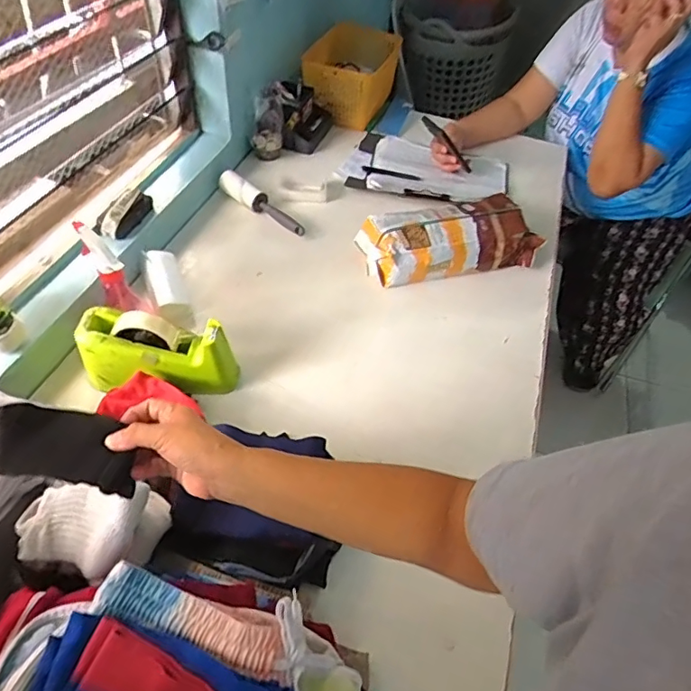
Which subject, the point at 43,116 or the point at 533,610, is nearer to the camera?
the point at 533,610

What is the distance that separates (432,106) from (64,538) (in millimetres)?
2131

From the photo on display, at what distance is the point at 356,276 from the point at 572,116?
0.699m

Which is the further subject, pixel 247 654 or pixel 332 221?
pixel 332 221

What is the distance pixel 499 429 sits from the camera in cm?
75.2

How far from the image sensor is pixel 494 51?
5.019ft

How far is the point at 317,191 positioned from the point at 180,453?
2.527 feet

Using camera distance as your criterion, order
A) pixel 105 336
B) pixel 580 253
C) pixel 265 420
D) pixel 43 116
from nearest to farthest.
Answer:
1. pixel 105 336
2. pixel 265 420
3. pixel 43 116
4. pixel 580 253

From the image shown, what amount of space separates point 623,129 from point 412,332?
604mm

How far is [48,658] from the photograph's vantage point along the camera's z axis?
417mm

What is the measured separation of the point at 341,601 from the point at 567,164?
115.9 cm

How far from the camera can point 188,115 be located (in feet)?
3.563

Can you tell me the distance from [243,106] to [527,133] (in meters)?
0.674

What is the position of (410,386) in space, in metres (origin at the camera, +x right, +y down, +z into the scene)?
(0.102, 0.064, 0.808)

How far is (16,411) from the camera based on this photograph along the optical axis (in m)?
0.452

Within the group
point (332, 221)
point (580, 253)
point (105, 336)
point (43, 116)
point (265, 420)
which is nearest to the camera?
point (105, 336)

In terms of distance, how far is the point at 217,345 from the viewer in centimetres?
71.4

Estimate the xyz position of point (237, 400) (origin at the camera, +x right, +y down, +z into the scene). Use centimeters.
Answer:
(-15.6, 8.0, 75.3)

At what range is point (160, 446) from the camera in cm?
44.1

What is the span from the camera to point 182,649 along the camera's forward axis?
1.391 ft

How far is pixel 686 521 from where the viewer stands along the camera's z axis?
21.6 cm

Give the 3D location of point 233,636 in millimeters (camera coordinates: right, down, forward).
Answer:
(-93, 241, 431)

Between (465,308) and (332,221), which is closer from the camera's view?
(465,308)
